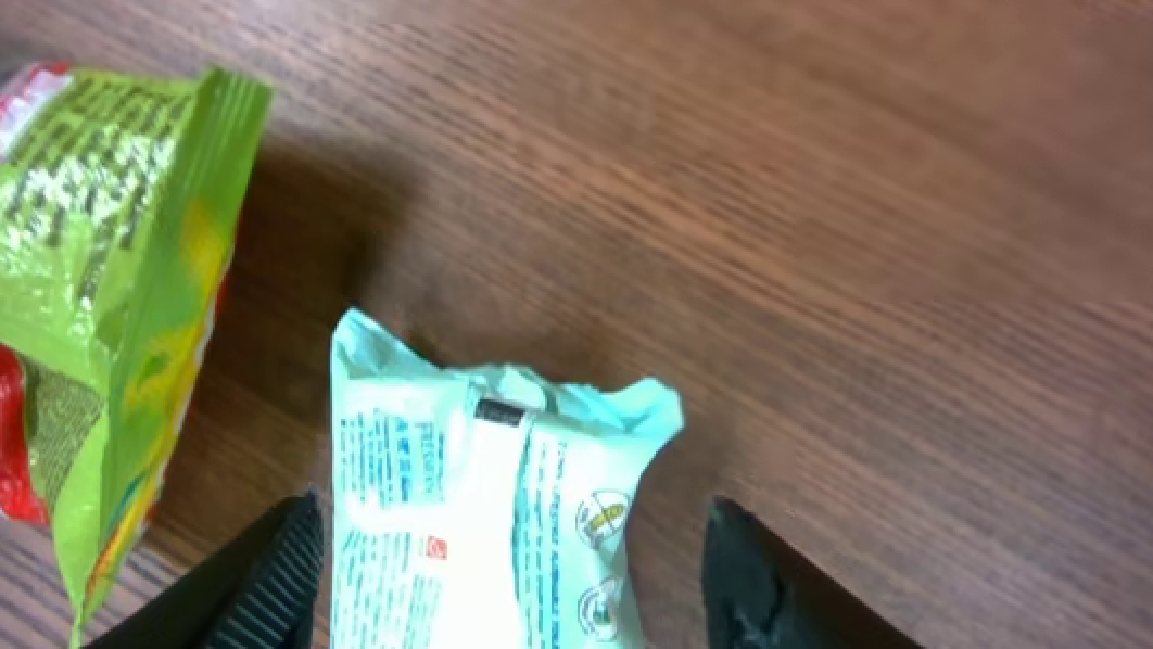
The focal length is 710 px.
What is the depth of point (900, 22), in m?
0.16
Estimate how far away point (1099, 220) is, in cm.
15.2
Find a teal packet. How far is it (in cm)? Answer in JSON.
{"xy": [489, 459], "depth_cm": 13.6}
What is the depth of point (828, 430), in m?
0.16
